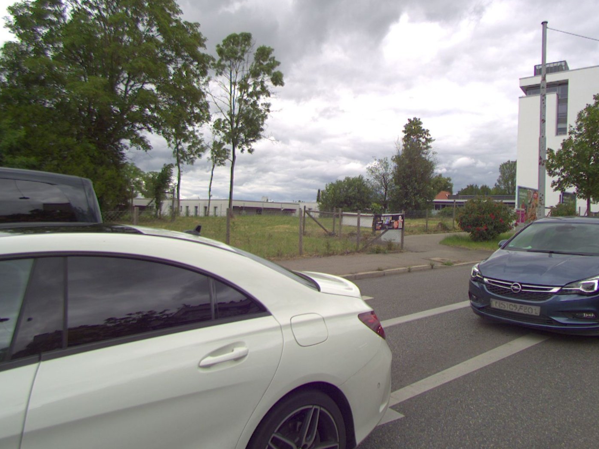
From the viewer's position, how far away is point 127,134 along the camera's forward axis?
24.6 meters

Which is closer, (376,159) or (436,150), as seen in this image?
(376,159)

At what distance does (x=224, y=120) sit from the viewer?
133ft

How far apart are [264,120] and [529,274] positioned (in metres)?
28.6

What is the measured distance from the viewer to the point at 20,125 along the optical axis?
2117 centimetres

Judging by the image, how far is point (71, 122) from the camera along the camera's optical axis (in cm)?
2279

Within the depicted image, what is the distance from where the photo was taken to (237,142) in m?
32.0

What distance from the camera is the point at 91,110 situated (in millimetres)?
24552

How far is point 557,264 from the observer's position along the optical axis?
5.11m

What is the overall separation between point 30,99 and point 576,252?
26.3m

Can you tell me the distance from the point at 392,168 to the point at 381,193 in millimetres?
3785

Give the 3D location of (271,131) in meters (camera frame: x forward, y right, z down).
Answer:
(34.25, -2.25, -7.18)

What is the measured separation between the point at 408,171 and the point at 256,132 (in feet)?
104

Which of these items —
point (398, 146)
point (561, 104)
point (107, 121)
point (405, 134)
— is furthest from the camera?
point (561, 104)

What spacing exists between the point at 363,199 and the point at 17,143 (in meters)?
42.0

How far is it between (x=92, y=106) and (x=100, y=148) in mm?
3113

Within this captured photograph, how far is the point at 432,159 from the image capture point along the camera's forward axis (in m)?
67.1

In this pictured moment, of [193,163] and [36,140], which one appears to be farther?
[193,163]

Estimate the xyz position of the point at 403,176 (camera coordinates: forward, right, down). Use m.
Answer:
(58.31, 14.41, -6.37)

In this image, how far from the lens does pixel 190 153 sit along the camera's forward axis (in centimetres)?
3919

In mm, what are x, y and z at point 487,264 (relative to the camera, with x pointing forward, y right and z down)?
(5639, 2517, 514)

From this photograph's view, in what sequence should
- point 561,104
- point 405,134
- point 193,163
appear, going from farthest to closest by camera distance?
point 561,104, point 405,134, point 193,163

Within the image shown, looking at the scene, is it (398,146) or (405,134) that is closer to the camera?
(398,146)
